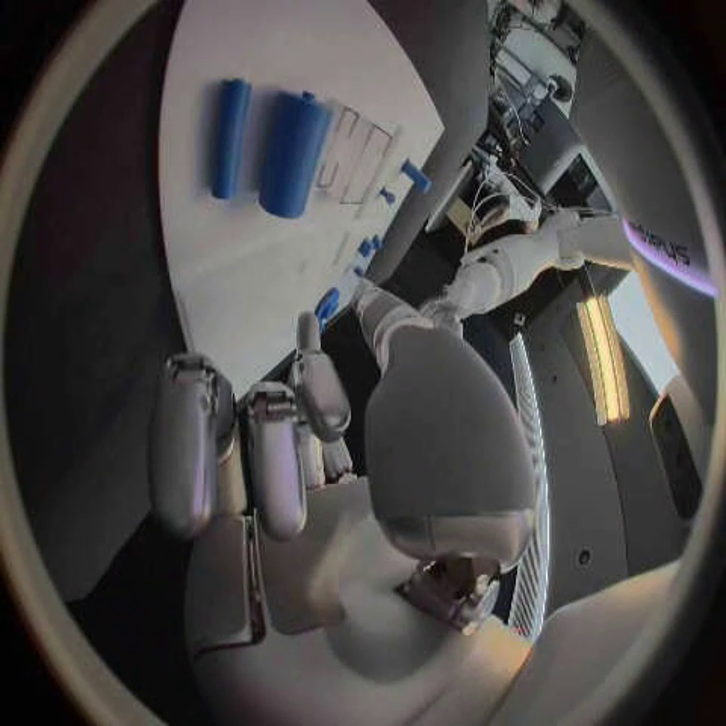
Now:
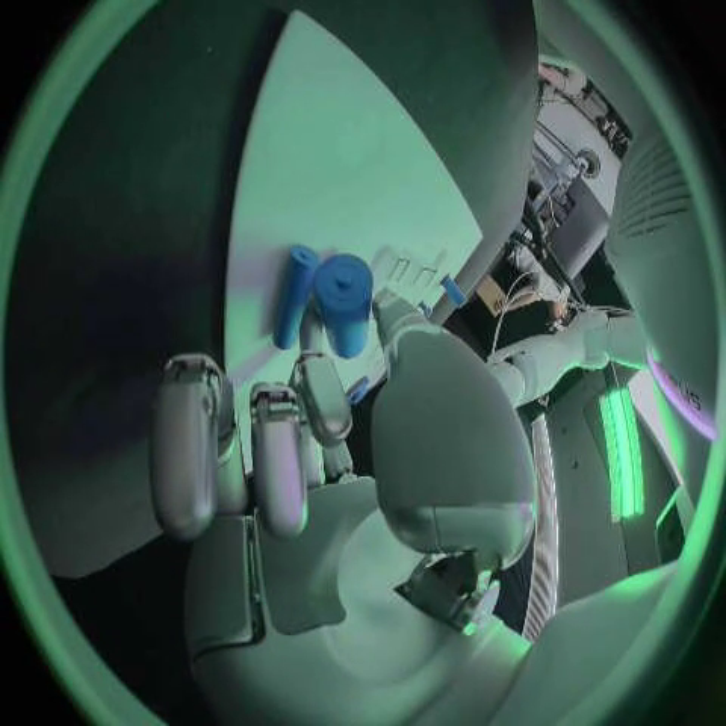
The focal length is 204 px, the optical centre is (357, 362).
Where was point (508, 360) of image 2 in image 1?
[482, 259]
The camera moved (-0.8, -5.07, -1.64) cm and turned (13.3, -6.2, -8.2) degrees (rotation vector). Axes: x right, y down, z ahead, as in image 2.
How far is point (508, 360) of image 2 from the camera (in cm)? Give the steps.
In image 1: (482, 259)
Lens distortion: too large to triangulate
Estimated depth ≈ 39.0 cm
